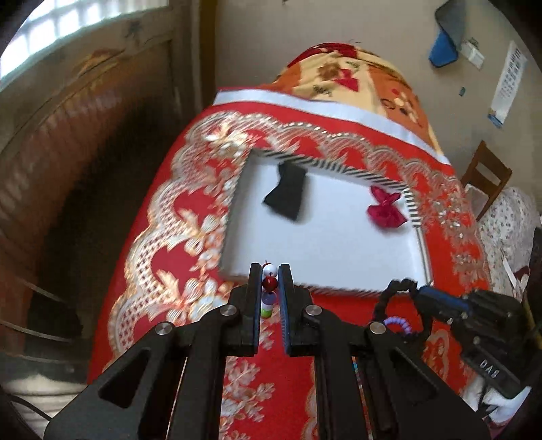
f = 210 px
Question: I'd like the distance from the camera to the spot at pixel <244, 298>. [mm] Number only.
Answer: 91

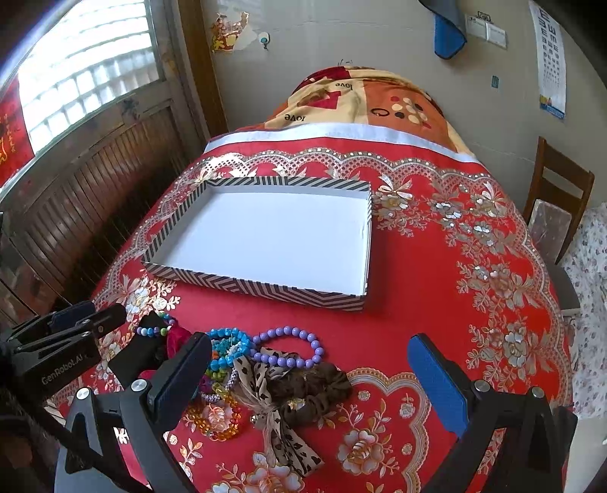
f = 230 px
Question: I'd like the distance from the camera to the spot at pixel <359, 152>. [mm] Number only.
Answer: 438

